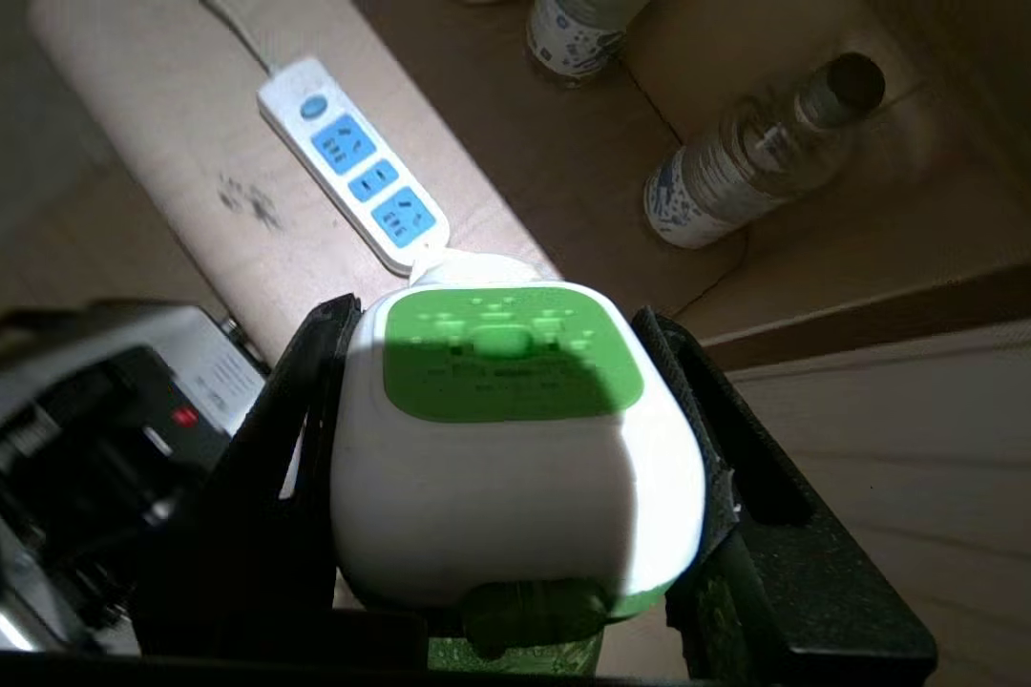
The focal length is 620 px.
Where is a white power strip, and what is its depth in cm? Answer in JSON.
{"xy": [347, 156], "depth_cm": 45.9}
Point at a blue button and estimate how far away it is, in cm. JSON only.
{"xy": [313, 108], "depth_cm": 46.4}
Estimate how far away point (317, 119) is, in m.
0.465
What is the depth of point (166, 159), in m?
0.458
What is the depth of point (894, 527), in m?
0.534
